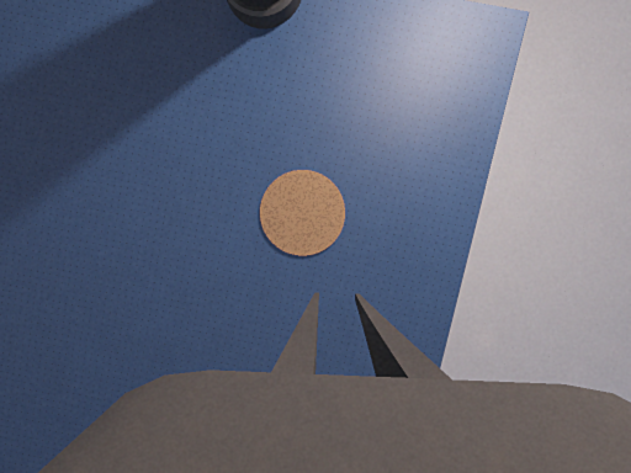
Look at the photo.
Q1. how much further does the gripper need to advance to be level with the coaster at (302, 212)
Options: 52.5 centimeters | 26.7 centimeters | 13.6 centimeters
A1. 13.6 centimeters

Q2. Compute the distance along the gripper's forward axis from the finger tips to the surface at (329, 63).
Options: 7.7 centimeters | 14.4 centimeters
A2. 14.4 centimeters

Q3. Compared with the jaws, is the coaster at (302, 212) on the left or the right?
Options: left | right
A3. left

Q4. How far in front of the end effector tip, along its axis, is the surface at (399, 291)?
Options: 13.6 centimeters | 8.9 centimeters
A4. 13.6 centimeters

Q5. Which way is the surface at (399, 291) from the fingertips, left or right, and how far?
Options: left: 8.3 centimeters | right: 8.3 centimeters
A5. right: 8.3 centimeters

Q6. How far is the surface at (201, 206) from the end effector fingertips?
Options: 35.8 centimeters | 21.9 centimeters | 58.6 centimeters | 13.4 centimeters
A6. 21.9 centimeters

